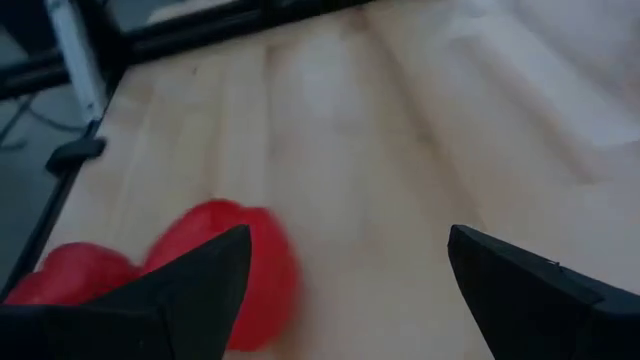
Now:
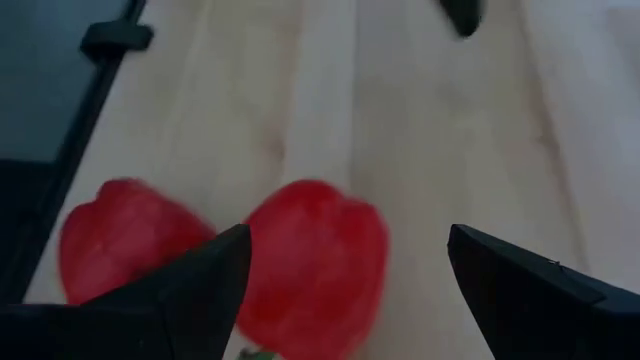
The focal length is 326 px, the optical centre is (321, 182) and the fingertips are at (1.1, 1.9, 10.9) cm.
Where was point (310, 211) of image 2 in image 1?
[208, 221]
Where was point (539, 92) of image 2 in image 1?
[413, 104]
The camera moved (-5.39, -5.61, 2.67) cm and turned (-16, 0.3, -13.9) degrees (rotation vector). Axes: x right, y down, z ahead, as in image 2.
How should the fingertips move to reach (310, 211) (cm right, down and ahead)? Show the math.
In image 1: (208, 221)
Lens distortion: small
Without the rotation = (208, 221) rotated by (16, -0.3, 13.9) degrees = (209, 101)
Disparity in y = 101 - 211 = -110 px
Pixels from centre = 101 - 182 = -81 px
Depth = (focal length * move down - pixels from centre * move ahead) / disparity = (326 * (-5.61) - (-81) * 2.67) / (-110) = (-1828.86 - (-216.27)) / (-110) = -1612.59 / (-110) = 14.7 cm
Right of the camera = (x - centre x) * depth / focal length = (310 - 321) * 14.7 / 326 = -0.5 cm
Down from the camera = (y - centre y) * depth / focal length = (211 - 182) * 14.7 / 326 = 1.3 cm
Offset = (right, down, depth) - fingertips = (-0.5, 1.3, 14.7) - (1.1, 1.9, 10.9) = (-1.6, -0.6, 3.8) cm
Between the fingers? no
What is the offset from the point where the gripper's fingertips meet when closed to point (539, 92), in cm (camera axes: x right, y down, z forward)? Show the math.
In image 1: (413, 104)
Lens distortion: small
Without the rotation = (413, 104) rotated by (16, -0.3, 13.9) degrees = (450, 28)
Disparity in x = 450 - 539 = -89 px
Pixels from centre = 450 - 321 = 129 px
Depth = (focal length * move right - pixels from centre * move ahead) / disparity = (326 * (-5.39) - 129 * 2.67) / (-89) = (-1757.14 - 344.43) / (-89) = -2101.57 / (-89) = 23.6 cm
Right of the camera: about 16.0 cm
Down from the camera: about -6.6 cm
Offset = (right, down, depth) - fingertips = (16.0, -6.6, 23.6) - (1.1, 1.9, 10.9) = (14.9, -8.5, 12.7) cm
Between the fingers? no
